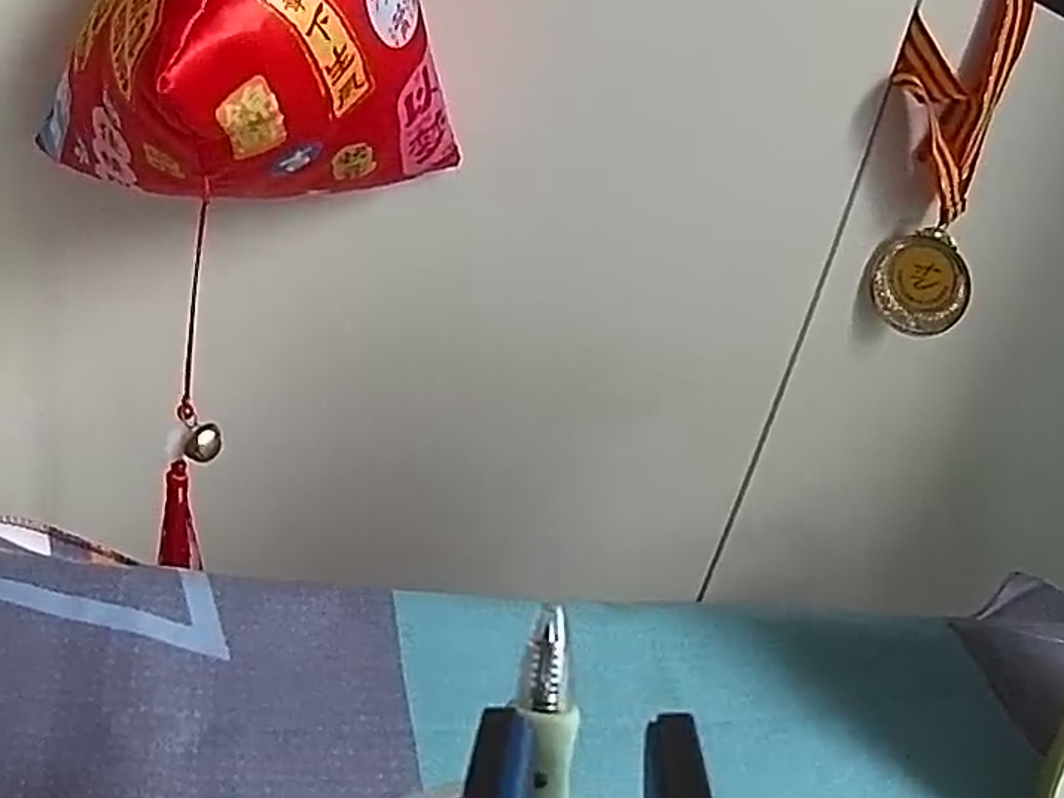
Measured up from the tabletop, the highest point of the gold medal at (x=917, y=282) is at 13.1 cm.
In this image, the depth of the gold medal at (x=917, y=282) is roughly 52.3 cm.
